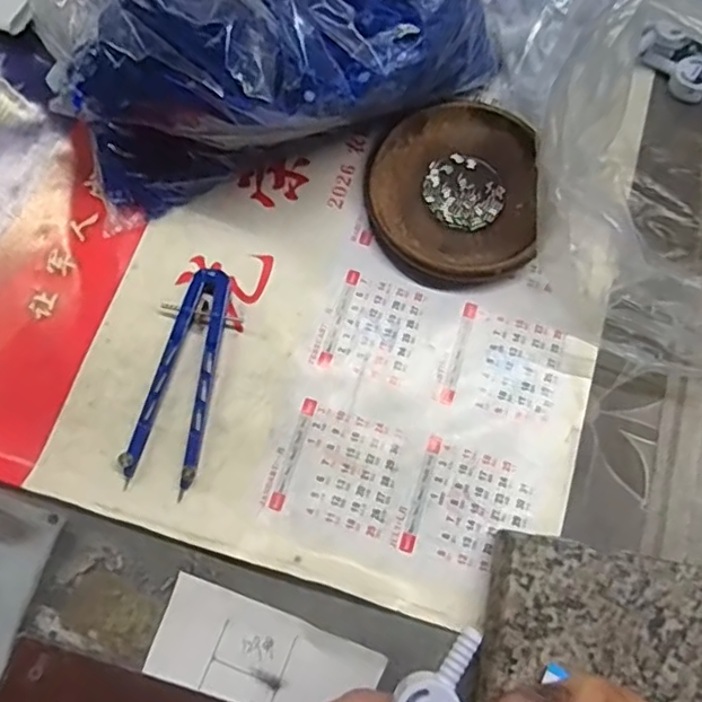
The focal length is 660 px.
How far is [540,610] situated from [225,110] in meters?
0.288

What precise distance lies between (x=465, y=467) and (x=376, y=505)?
5.2cm

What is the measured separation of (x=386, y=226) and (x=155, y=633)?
0.819 ft

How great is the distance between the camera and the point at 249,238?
40.3 centimetres

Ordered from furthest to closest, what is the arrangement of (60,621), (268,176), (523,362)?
(268,176) → (523,362) → (60,621)

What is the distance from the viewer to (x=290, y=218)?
40.7cm

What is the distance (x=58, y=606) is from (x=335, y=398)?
0.176 metres

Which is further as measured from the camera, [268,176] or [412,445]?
[268,176]

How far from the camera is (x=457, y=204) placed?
399 millimetres

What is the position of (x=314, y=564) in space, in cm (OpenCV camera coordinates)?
(-1.9, 10.8, 33.6)

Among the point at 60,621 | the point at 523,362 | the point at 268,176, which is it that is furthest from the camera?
the point at 268,176

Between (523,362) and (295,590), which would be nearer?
(295,590)

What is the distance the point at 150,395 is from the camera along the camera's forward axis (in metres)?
0.363

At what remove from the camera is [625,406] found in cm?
36.6

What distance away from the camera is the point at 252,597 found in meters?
0.335

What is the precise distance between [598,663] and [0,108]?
18.45 inches

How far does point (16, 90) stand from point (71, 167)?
0.237ft

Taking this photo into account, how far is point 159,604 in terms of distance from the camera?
0.334 metres

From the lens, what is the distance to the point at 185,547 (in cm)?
34.2

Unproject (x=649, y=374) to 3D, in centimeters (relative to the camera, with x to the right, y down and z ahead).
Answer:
(16.8, 1.3, 37.3)

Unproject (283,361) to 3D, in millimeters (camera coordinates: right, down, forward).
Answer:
(-38, 6, 375)

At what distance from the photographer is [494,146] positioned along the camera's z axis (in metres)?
0.411

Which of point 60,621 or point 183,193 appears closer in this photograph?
point 60,621
